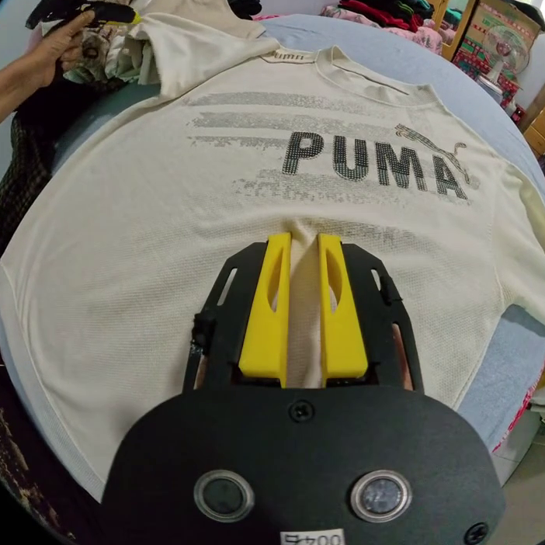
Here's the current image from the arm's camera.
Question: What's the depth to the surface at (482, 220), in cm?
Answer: That's 16.8 cm.

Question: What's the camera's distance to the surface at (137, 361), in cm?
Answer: Somewhere near 17.2 cm.

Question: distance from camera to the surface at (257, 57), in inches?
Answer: 11.9 in or so.

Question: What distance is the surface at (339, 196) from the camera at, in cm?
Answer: The depth is 19.5 cm.

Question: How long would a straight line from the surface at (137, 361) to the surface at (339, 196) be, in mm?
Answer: Somewhere around 246 mm.

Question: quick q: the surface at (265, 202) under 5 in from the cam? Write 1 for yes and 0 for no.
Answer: 0

